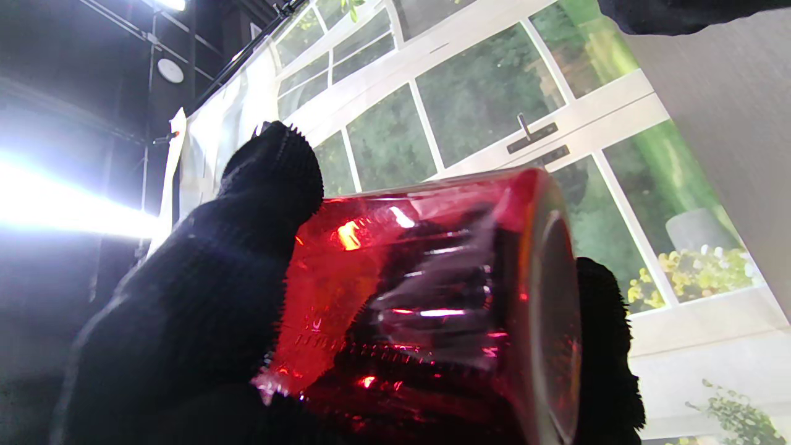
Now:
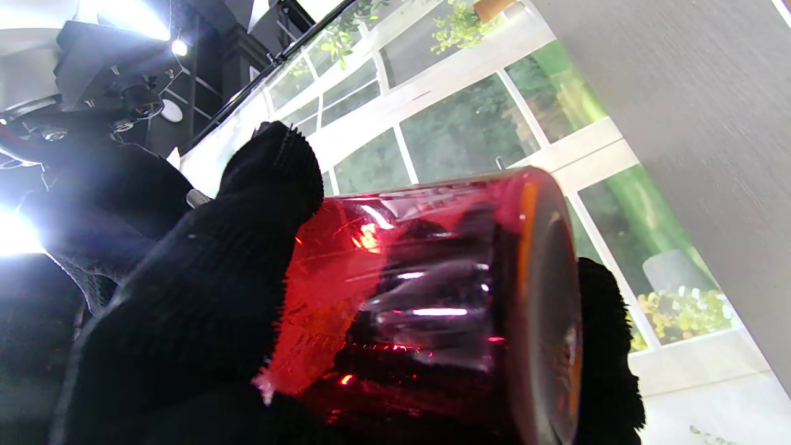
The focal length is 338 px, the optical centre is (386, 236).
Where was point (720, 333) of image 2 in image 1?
[741, 291]
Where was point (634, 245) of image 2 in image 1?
[659, 203]
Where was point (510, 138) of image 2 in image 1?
[534, 93]
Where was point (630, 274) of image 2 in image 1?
[652, 233]
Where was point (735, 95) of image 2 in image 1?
out of view
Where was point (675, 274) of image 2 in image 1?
[699, 232]
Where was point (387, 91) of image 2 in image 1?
[402, 44]
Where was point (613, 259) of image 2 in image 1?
[636, 218]
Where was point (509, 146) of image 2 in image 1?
[532, 101]
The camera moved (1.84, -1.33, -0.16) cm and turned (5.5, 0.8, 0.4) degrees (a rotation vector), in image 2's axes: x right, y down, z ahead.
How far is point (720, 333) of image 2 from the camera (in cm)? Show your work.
Match in image 1: (741, 291)
Lens distortion: small
With the camera's turn undone = (741, 291) rotated by (-5.5, -0.8, -0.4) degrees = (739, 321)
Parallax in x = 739 - 720 = 19 px
Pixels from centre = 739 - 386 = 353 px
Depth = (focal length · move right - pixels from centre · move ahead) / parallax = (338 · 1.84 - 353 · (-0.16)) / 19 = (621.92 - (-56.48)) / 19 = 678.4 / 19 = 35.7 cm
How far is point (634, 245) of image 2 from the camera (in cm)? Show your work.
Match in image 1: (659, 203)
Lens distortion: small
With the camera's turn undone = (659, 203) rotated by (-5.5, -0.8, -0.4) degrees = (650, 234)
Parallax in x = 650 - 634 = 16 px
Pixels from centre = 650 - 386 = 264 px
Depth = (focal length · move right - pixels from centre · move ahead) / parallax = (338 · 1.84 - 264 · (-0.16)) / 16 = (621.92 - (-42.24)) / 16 = 664.16 / 16 = 41.5 cm
